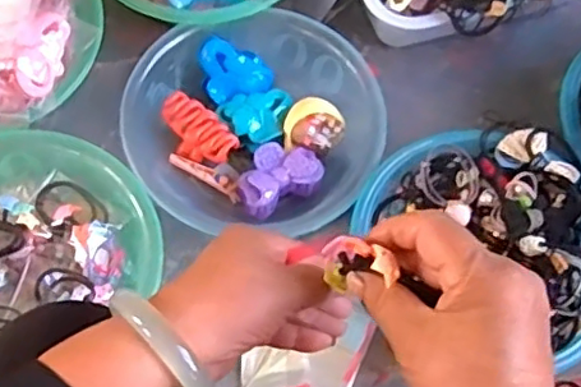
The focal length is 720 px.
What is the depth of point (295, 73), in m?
0.657
